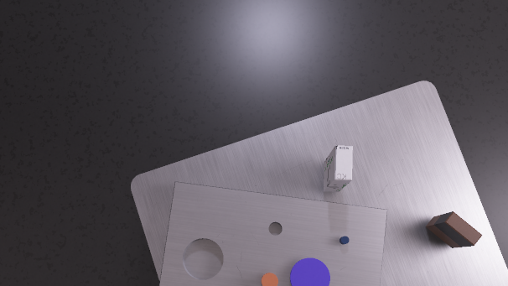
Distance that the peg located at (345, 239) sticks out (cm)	1.0 centimetres
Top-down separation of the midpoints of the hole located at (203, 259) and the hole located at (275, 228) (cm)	6.5 centimetres
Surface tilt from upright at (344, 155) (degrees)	90 degrees
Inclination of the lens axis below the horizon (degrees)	78 degrees
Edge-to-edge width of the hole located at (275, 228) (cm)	1.1 centimetres
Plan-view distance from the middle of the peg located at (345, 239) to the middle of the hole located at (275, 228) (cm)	5.7 centimetres
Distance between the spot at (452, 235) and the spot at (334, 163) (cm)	11.6 centimetres
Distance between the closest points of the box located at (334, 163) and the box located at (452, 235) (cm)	8.1 centimetres
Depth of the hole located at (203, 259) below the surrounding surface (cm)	1.3 centimetres
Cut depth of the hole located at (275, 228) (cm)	1.2 centimetres
